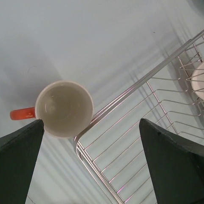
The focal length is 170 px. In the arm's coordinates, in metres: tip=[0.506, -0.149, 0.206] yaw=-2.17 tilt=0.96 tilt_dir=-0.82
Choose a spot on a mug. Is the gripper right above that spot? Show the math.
Mug: at (64, 108)
Going straight down, the gripper lands at: (65, 116)
Offset right in the image ≈ 0.000 m
Offset up in the image ≈ 0.014 m
Image right, in the arm's axes = (cos(yaw), sin(yaw)) = (cos(-2.17), sin(-2.17)) = (-0.564, -0.826)
Image up, in the arm's axes = (-sin(yaw), cos(yaw)) = (0.826, -0.564)
Move = offset right × image right + offset up × image up = 0.000 × (-0.564, -0.826) + 0.014 × (0.826, -0.564) = (0.012, -0.008) m
Target = tip + move = (0.506, -0.149) + (0.012, -0.008) = (0.518, -0.157) m
Distance to move = √(0.012² + (-0.008)²) = 0.014 m
Lined up (within 0.02 m)? 0.014 < 0.02, so yes
